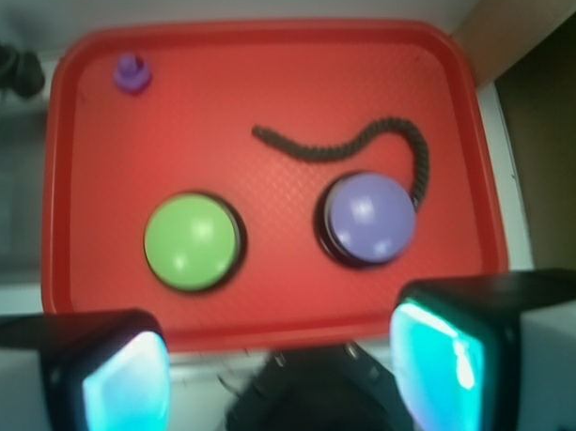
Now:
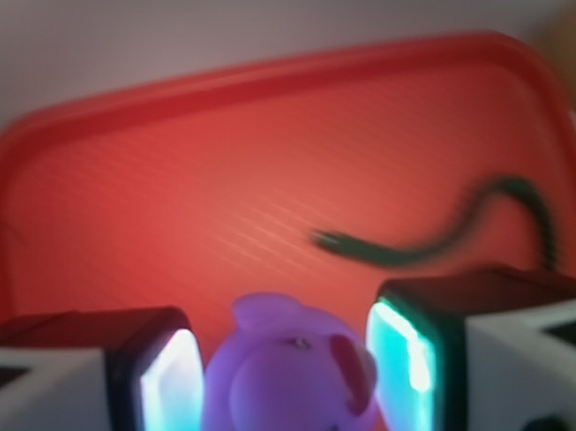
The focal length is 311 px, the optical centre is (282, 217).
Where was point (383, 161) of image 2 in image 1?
[315, 95]
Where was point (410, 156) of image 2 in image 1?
[334, 96]
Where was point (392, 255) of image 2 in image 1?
[303, 151]
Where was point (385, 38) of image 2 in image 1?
[335, 18]
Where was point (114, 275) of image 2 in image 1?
[136, 128]
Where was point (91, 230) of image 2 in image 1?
[129, 101]
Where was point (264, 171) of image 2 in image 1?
[237, 87]
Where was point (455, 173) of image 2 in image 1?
[364, 113]
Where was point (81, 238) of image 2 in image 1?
[122, 105]
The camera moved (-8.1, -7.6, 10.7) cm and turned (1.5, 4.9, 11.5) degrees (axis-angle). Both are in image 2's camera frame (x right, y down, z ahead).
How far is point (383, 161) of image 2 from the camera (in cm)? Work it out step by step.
In image 1: (315, 95)
Lens distortion: small
Without the rotation = (315, 95) rotated by (-1.5, -4.9, -11.5) degrees = (264, 103)
Shift in x = 264 - 383 = -119 px
Pixels from centre = 264 - 282 = -18 px
Depth = (focal length × move right - pixels from centre × move ahead) / shift = (311 × (-8.1) - (-18) × 10.7) / (-119) = (-2519.1 - (-192.6)) / (-119) = -2326.5 / (-119) = 19.6 cm
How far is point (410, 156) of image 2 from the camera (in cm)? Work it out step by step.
In image 1: (334, 96)
Lens distortion: small
Without the rotation = (334, 96) rotated by (-1.5, -4.9, -11.5) degrees = (283, 101)
Shift in x = 283 - 410 = -127 px
Pixels from centre = 283 - 282 = 1 px
Depth = (focal length × move right - pixels from centre × move ahead) / shift = (311 × (-8.1) - 1 × 10.7) / (-127) = (-2519.1 - 10.7) / (-127) = -2529.8 / (-127) = 19.9 cm
